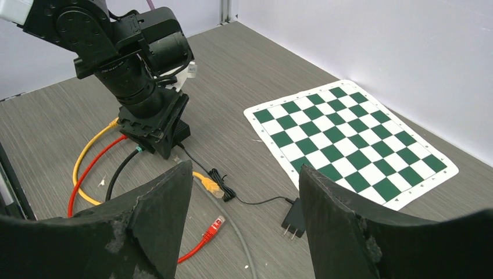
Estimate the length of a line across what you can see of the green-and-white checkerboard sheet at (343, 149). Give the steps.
True span ≈ 33.7 cm
Endpoints: (281, 98), (408, 202)
Span in pixels = sqrt((408 - 281)^2 + (202 - 98)^2) = 164 px
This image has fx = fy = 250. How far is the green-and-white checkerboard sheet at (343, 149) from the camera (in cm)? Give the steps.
Depth = focal length * true span / span in pixels = 250 * 33.7 / 164 = 51.4 cm
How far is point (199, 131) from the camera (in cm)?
52.0
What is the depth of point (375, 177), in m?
0.478
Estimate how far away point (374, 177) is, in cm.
47.8
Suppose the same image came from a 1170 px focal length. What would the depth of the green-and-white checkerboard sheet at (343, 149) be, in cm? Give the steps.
Depth = focal length * true span / span in pixels = 1170 * 33.7 / 164 = 240.4 cm
